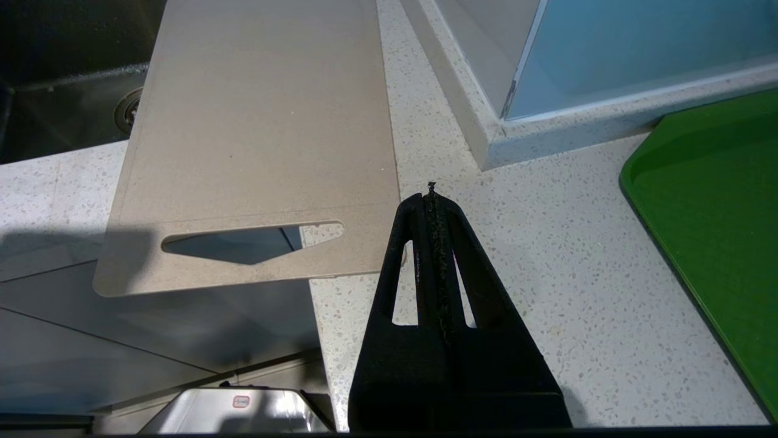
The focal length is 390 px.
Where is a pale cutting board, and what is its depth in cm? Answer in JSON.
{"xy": [260, 152], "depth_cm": 36.0}
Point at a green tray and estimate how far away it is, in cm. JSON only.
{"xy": [701, 169], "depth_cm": 34.6}
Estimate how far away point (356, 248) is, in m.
0.317
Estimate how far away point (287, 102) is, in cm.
38.7
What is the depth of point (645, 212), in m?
0.321
